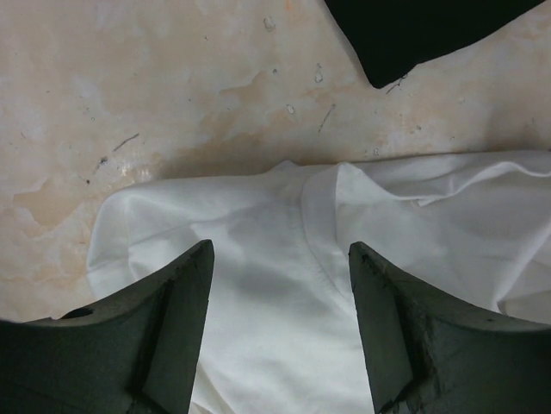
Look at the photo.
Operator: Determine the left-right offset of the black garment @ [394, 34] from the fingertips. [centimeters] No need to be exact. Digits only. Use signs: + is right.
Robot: 6
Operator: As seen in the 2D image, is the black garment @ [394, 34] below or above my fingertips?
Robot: above
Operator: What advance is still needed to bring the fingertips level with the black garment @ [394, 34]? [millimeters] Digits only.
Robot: 108
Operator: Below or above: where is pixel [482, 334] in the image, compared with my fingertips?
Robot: below
